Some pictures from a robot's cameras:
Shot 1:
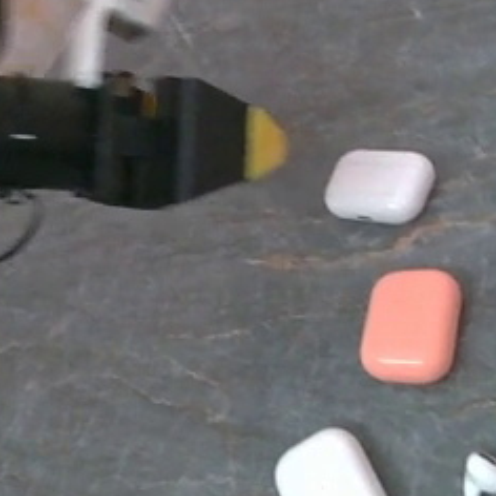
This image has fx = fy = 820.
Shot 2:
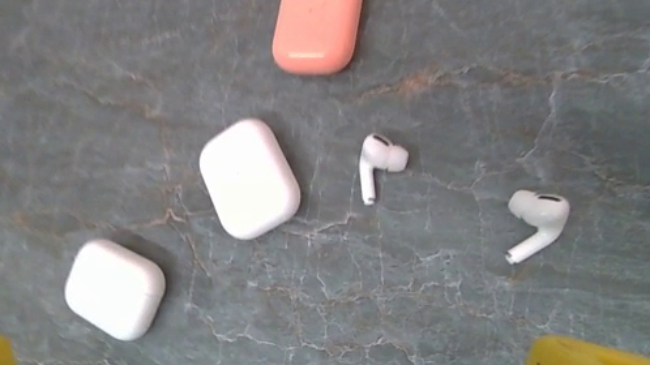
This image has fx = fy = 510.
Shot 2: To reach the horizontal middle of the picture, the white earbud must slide left.
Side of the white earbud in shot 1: right.
